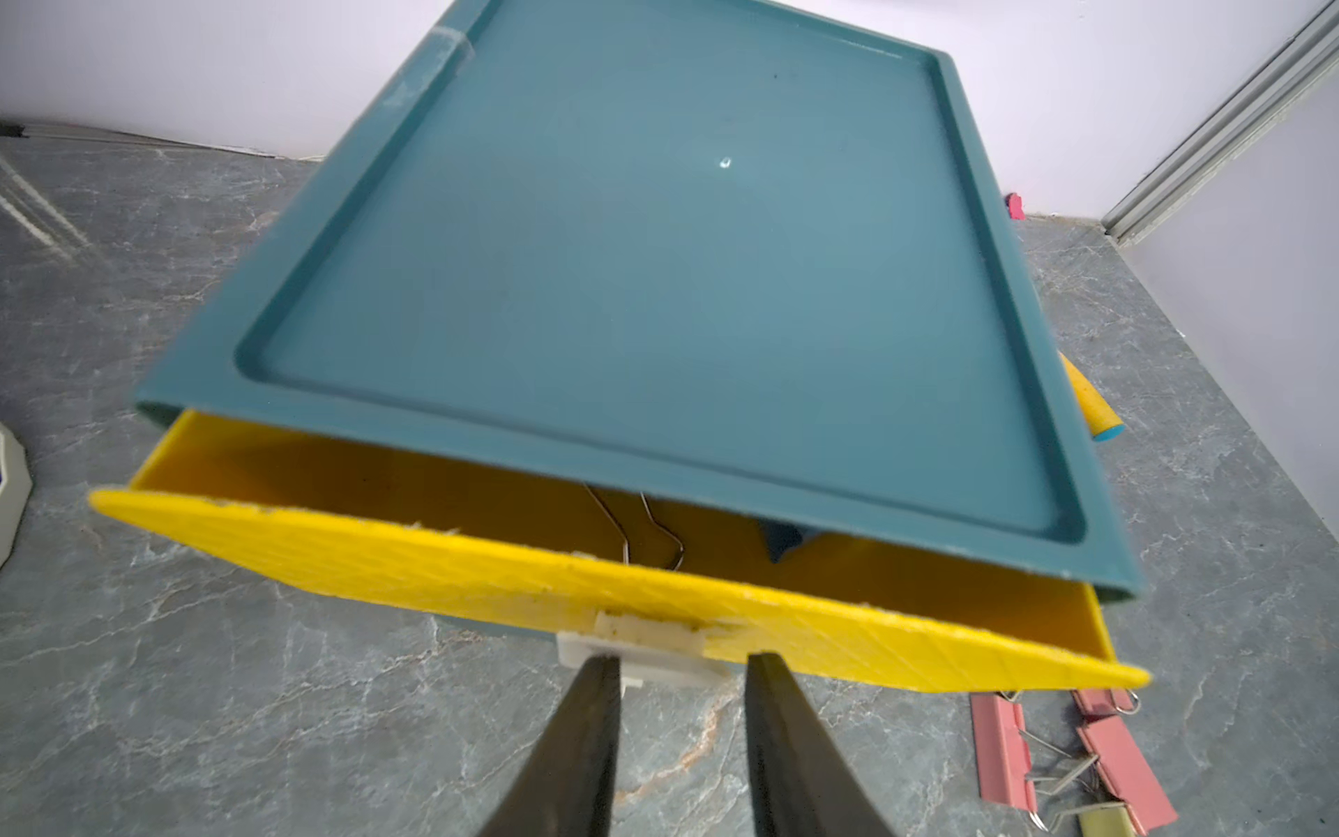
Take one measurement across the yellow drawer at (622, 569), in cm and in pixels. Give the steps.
Actual size ~ 16.7 cm
Edges: (132, 479), (1117, 661)
Size in pixels = sqrt((1117 - 132)**2 + (661 - 479)**2) = 1002 px
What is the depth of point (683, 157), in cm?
13.4
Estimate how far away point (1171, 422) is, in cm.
44.6
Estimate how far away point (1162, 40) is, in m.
0.46
